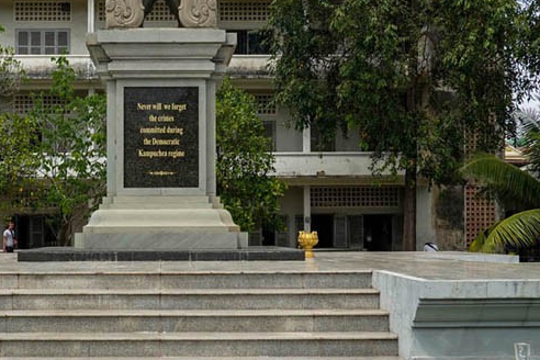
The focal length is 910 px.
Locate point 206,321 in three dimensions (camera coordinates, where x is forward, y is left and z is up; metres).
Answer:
(9.01, 0.63, -1.40)

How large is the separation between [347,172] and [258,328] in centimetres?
2349

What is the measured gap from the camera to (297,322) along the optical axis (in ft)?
29.8

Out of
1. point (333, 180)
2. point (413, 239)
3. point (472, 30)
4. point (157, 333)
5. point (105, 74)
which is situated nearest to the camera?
point (157, 333)

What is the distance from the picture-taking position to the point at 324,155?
3210 centimetres

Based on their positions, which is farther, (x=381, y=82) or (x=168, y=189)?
(x=381, y=82)

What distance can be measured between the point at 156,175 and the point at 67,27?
866 inches

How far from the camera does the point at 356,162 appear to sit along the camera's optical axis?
1273 inches

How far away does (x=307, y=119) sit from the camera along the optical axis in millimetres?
25854

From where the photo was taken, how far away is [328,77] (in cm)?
2500

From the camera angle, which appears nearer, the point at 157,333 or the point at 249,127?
the point at 157,333

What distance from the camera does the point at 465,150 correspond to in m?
26.2

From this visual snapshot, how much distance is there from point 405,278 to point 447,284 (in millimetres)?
555

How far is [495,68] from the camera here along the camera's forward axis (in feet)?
79.0

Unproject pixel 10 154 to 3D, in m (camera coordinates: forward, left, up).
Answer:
(23.93, 6.99, 0.69)

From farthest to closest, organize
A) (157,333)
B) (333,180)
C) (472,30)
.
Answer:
(333,180) > (472,30) > (157,333)

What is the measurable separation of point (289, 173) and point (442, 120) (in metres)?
9.06

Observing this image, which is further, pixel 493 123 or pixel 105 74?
pixel 493 123

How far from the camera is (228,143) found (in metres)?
23.7

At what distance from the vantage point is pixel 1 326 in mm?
8703

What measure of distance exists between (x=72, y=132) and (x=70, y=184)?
4.69ft

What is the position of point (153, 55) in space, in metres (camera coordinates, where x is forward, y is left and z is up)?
(13.01, 1.69, 1.80)

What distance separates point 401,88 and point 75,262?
1445cm
